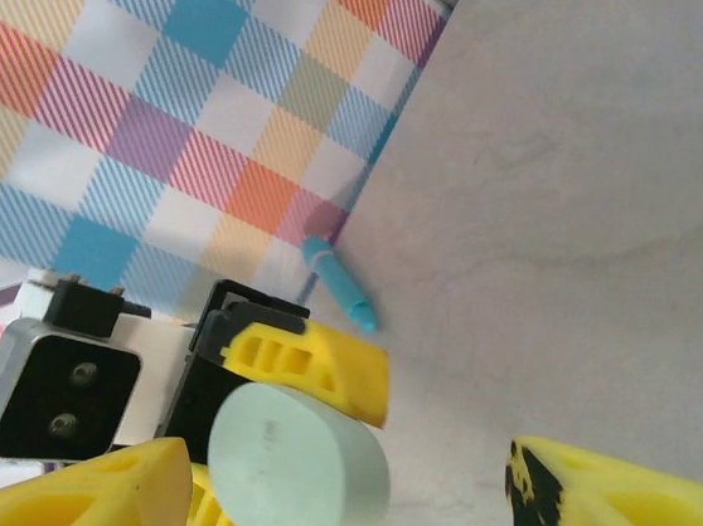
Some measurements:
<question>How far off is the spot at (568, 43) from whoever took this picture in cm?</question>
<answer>51.4 centimetres</answer>
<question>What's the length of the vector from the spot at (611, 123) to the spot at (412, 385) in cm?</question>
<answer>29.8 centimetres</answer>
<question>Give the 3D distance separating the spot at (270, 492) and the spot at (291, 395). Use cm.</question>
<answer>2.6 centimetres</answer>
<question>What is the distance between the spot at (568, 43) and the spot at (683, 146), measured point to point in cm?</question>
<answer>20.3 centimetres</answer>
